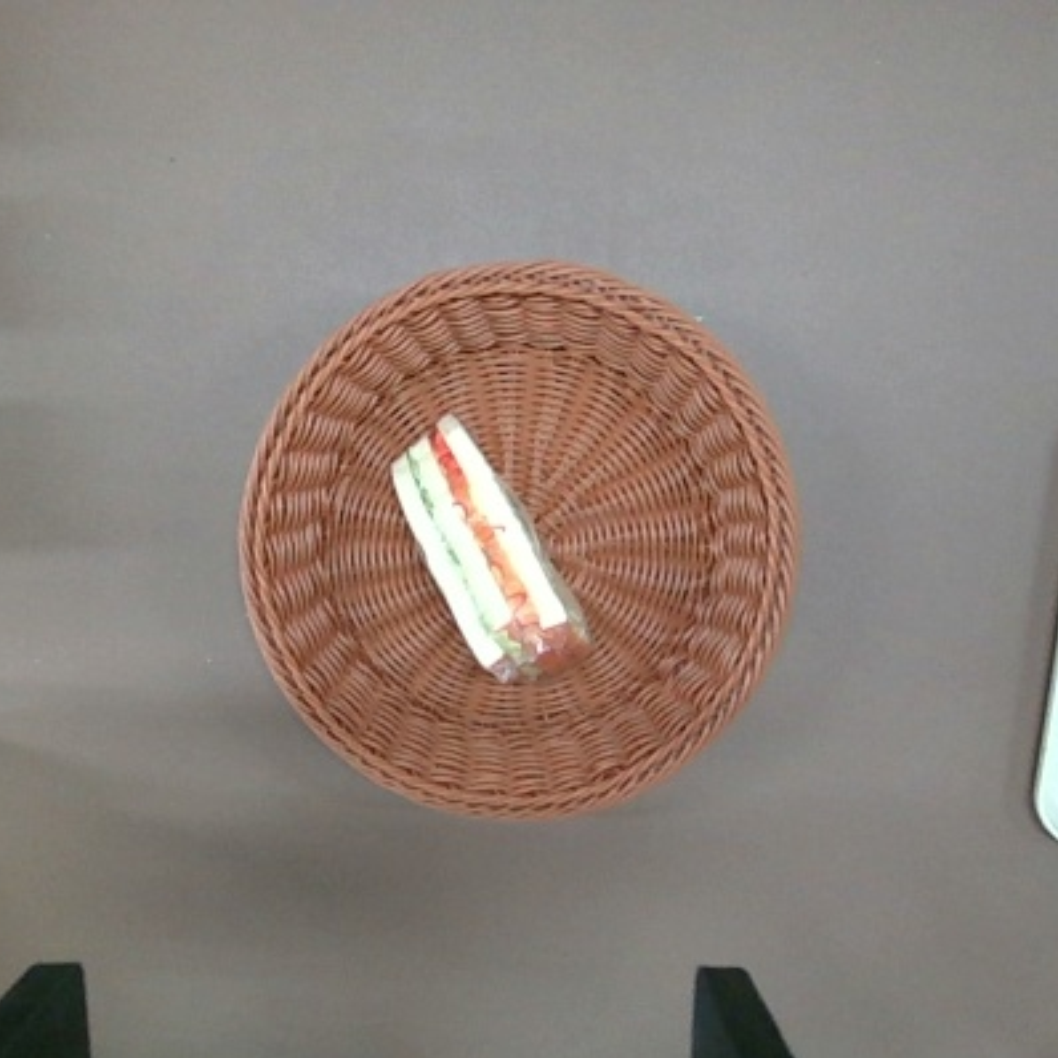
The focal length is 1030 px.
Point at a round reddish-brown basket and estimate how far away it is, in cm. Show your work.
Pixel: (623, 426)
Edges: (240, 540), (796, 540)
Apparent size = 796 - 240 = 556 px
Real size ~ 29.1 cm
Distance from the camera = focal length * real size / apparent size = 1030 * 29.1 / 556 = 53.9 cm
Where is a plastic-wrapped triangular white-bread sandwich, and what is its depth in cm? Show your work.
Pixel: (511, 604)
Edges: (437, 582), (530, 526)
Apparent size = sqrt((530 - 437)**2 + (582 - 526)**2) = 109 px
Real size ~ 5.3 cm
Distance from the camera = focal length * real size / apparent size = 1030 * 5.3 / 109 = 50.1 cm
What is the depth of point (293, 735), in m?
0.623
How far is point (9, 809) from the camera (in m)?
0.637
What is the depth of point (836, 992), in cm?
64.1
